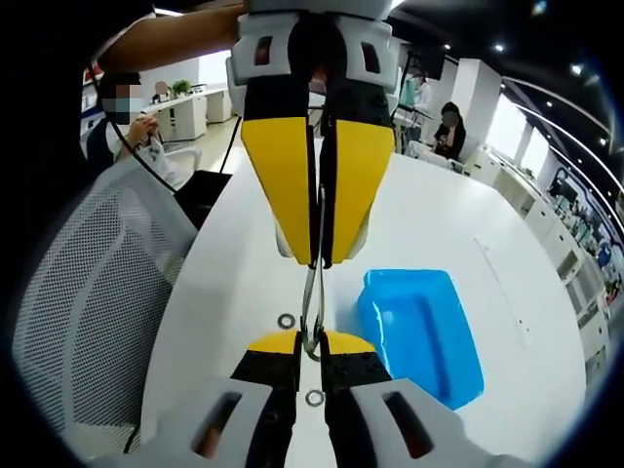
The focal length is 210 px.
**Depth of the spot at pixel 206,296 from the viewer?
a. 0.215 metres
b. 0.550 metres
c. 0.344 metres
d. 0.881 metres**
a.

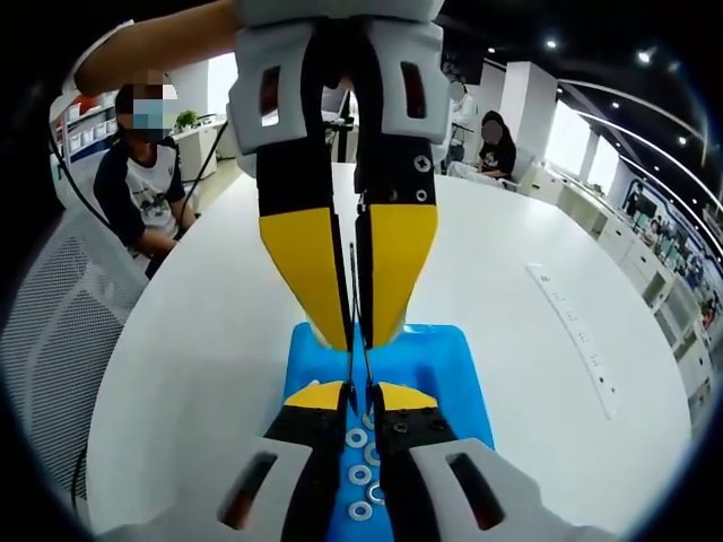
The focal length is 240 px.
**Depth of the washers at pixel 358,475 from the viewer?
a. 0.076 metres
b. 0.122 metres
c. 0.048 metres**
b.

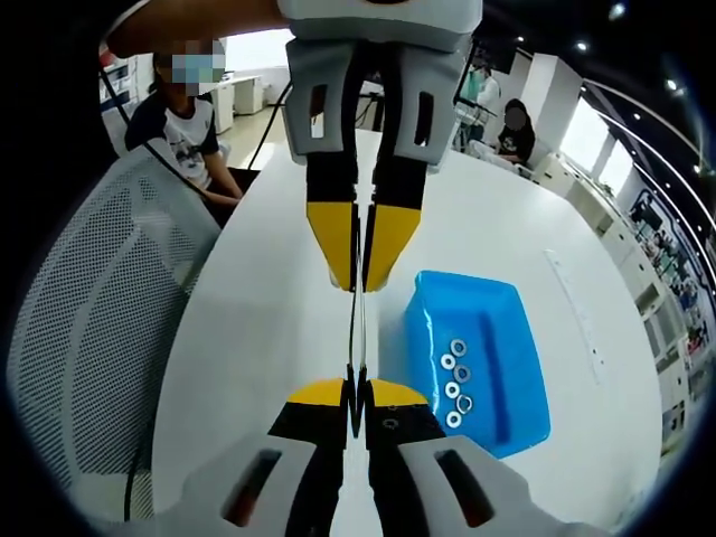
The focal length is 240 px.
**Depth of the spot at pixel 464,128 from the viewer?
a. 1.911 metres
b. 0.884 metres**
a.

